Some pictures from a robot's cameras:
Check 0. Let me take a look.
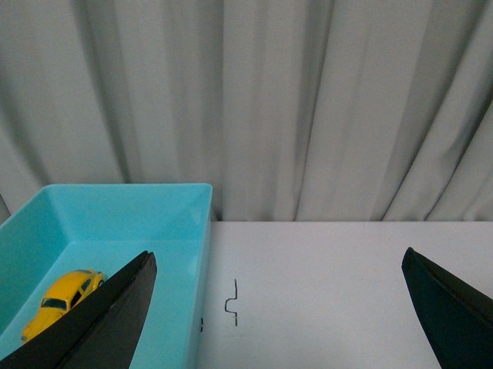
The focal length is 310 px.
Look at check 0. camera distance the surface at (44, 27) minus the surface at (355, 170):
-0.124 m.
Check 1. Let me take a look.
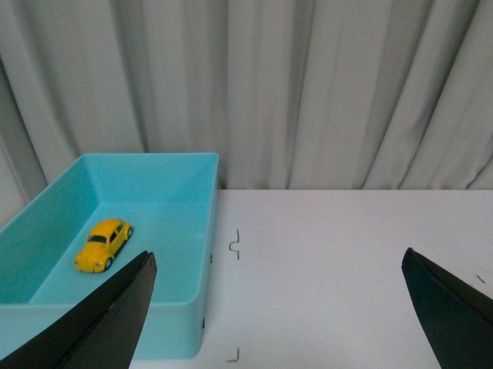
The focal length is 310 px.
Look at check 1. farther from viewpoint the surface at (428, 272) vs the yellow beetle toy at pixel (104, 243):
The yellow beetle toy at pixel (104, 243).
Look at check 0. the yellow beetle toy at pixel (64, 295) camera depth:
0.345 m.
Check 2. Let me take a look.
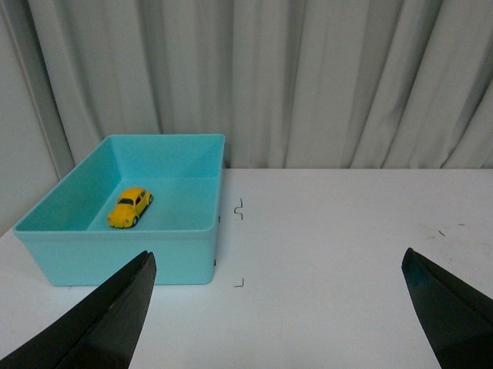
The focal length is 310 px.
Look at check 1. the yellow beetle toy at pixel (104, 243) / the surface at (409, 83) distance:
0.536 m.
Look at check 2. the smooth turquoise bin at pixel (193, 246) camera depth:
0.360 m.
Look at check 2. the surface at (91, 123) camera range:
0.596 m.
